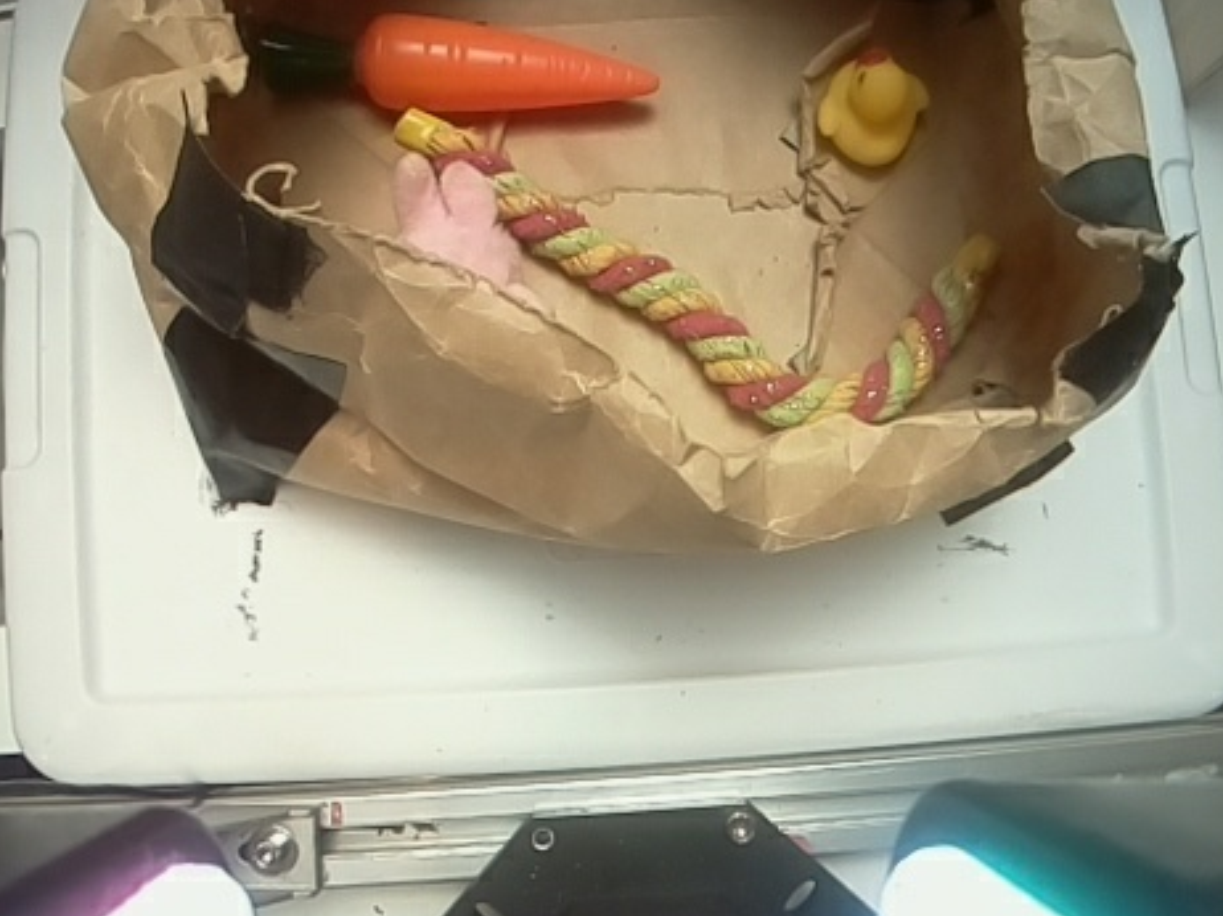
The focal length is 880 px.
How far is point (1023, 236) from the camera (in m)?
0.274
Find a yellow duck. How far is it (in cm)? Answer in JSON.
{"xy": [869, 112], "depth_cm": 27.2}
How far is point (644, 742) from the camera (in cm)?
27.4
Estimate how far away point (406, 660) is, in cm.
27.7
